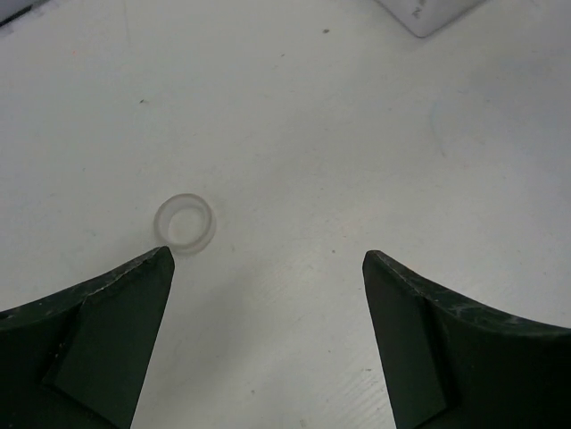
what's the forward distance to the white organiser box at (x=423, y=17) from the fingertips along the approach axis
29.3 centimetres

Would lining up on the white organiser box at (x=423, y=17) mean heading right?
yes

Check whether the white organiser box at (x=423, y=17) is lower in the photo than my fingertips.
no

